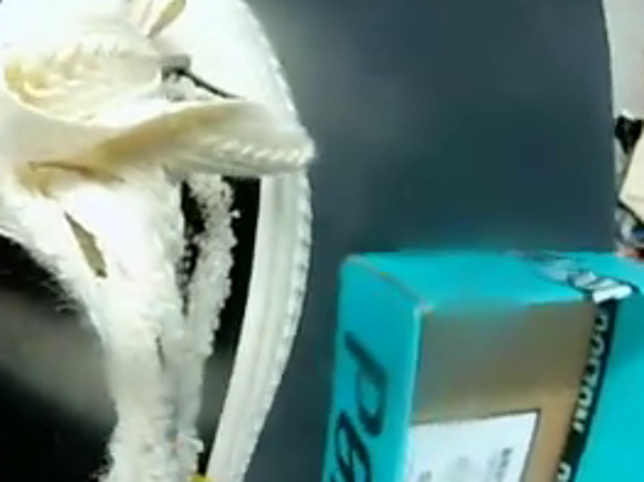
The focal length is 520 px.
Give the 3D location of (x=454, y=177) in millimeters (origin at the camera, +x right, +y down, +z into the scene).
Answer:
(111, -52, 417)

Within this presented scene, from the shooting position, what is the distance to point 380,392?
0.297 metres

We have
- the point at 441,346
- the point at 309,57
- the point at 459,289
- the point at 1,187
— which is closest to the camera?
the point at 1,187

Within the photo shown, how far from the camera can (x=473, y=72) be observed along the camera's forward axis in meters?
0.415

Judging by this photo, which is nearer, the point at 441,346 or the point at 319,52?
the point at 319,52

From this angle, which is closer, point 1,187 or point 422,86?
point 1,187

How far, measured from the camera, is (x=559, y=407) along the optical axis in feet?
1.521

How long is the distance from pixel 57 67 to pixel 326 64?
326 mm

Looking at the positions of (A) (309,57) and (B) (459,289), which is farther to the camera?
(A) (309,57)

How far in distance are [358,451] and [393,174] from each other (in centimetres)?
20.7

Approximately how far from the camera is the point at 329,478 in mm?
393

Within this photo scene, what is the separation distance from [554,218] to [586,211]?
1.68 inches

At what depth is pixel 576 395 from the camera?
1.527 feet

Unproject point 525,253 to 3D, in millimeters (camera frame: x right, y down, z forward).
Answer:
(180, 7, 428)

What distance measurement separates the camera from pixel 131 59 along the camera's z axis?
91 mm

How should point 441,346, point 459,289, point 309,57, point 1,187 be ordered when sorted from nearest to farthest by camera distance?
point 1,187, point 459,289, point 309,57, point 441,346

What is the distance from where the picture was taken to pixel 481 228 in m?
0.427

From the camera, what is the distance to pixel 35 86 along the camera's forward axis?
0.263 ft

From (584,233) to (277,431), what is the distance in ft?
1.103

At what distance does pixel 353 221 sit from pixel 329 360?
0.366 ft

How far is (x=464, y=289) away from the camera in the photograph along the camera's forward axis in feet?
0.915

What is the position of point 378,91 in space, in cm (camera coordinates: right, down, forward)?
(4.9, -11.6, 39.8)
